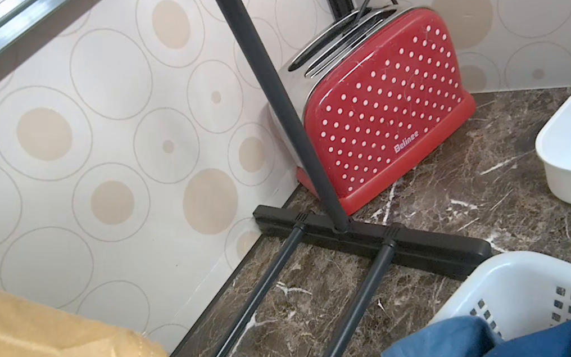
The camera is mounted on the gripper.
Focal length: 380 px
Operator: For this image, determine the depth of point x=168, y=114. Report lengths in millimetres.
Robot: Roughly 586 millimetres
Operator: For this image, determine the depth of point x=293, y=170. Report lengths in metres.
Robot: Roughly 0.759 metres
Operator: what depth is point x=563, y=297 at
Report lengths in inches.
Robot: Roughly 10.8 inches
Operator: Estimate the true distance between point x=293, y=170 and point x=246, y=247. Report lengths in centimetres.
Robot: Roughly 17.8 centimetres
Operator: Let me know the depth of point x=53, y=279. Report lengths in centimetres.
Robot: Roughly 49.0 centimetres
